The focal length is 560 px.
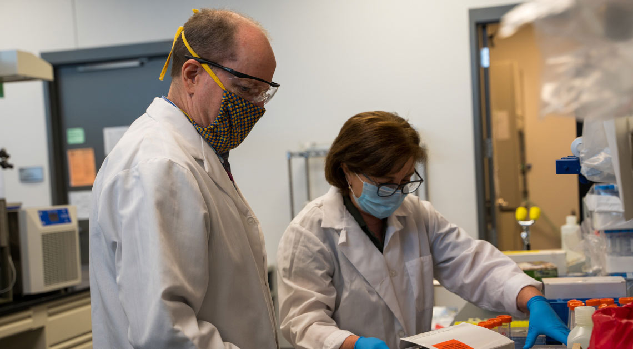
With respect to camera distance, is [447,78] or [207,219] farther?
[447,78]

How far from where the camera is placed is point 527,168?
497 cm

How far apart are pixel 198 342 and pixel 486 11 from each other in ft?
9.43

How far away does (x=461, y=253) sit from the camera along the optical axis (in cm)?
165

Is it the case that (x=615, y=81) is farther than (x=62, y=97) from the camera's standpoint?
No

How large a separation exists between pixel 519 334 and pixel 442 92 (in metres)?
2.23

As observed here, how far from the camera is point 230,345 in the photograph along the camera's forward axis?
1.02 metres

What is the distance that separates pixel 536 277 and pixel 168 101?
1.33 m

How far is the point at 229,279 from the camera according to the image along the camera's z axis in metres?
1.09

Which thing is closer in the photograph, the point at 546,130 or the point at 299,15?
the point at 299,15

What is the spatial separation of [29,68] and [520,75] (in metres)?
3.97

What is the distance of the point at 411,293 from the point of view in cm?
159

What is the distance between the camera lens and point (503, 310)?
161 centimetres

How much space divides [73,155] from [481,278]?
10.4ft

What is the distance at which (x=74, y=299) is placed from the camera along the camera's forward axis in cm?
271

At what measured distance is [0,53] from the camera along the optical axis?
254cm

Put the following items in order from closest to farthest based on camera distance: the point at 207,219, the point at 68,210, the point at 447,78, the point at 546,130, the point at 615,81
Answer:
the point at 615,81, the point at 207,219, the point at 68,210, the point at 447,78, the point at 546,130

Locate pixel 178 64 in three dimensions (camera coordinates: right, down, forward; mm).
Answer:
(-292, -232, 1189)

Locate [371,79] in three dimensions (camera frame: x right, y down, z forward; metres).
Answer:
(0.34, -0.59, 3.45)

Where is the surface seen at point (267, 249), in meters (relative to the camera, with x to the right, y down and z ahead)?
(-0.33, 0.50, 3.76)

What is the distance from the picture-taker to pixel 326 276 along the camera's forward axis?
1.52m

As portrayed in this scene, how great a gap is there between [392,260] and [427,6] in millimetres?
2194

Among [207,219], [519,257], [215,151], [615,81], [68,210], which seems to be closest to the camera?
[615,81]
